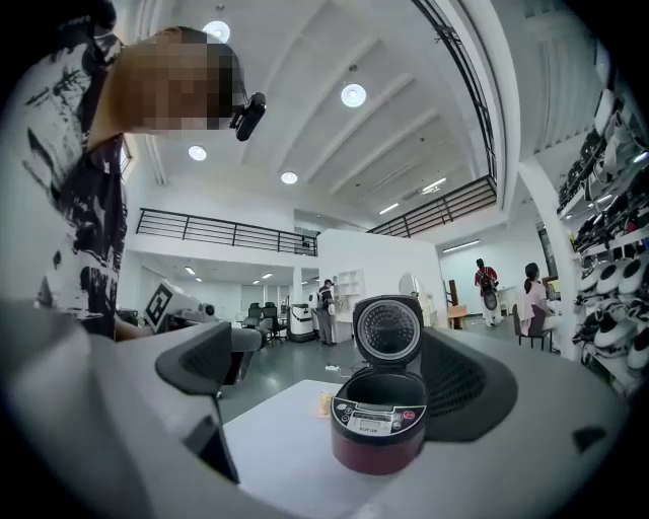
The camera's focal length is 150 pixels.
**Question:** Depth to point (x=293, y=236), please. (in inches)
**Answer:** About 230.3 in.

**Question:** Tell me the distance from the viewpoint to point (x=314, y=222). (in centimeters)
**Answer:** About 733.8 cm.

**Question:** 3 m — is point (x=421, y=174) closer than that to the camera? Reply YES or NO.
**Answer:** NO.

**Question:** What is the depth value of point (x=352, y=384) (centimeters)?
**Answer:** About 41.3 cm.

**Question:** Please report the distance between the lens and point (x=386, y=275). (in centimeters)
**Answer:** About 344.7 cm.

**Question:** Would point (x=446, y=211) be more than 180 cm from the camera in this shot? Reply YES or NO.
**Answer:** YES.

